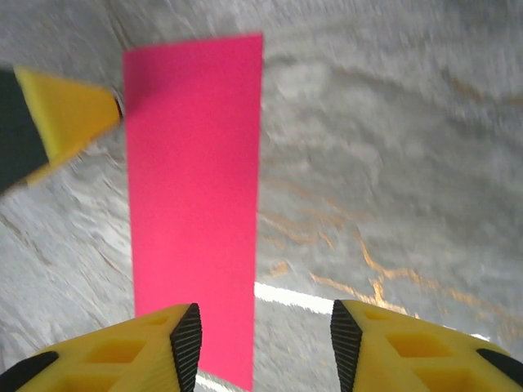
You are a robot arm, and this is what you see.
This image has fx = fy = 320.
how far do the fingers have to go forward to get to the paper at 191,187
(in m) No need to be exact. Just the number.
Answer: 0.10
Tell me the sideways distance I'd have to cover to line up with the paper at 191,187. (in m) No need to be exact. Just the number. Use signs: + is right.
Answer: -0.04
